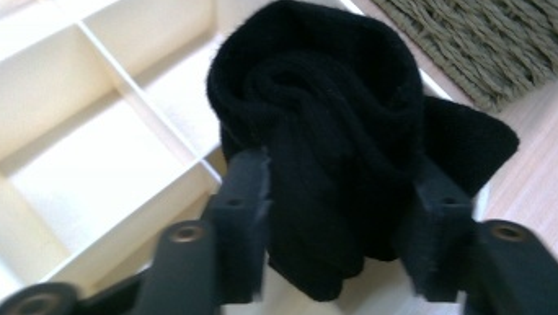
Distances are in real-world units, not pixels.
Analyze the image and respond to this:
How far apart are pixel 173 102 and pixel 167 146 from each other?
0.90 inches

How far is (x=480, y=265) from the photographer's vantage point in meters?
0.063

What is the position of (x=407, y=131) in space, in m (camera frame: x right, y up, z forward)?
(0.029, 0.006, 0.078)

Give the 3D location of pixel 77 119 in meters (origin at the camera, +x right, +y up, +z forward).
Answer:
(-0.086, 0.016, 0.154)

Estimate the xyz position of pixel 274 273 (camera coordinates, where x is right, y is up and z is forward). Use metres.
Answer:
(-0.002, -0.049, 0.151)

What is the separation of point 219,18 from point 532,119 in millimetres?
184

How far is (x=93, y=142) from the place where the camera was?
0.153 m

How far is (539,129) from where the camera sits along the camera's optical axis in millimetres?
197

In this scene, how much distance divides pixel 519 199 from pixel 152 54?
7.84 inches

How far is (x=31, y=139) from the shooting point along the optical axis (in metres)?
0.148

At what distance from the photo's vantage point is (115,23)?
5.15 inches

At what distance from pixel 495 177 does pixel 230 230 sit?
0.170 metres

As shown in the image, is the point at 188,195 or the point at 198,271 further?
the point at 188,195

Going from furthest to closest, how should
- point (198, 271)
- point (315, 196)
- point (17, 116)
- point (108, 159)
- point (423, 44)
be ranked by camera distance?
point (423, 44), point (108, 159), point (17, 116), point (315, 196), point (198, 271)

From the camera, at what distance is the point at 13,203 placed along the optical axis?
135mm

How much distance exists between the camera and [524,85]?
165 mm

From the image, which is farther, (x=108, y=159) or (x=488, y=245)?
(x=108, y=159)

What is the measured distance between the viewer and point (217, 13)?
6.56 inches

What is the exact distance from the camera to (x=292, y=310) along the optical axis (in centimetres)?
14.9

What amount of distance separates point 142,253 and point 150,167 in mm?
36

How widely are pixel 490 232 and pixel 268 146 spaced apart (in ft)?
0.163

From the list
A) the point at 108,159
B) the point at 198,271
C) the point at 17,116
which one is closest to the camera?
the point at 198,271

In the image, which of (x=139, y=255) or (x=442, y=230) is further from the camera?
(x=139, y=255)
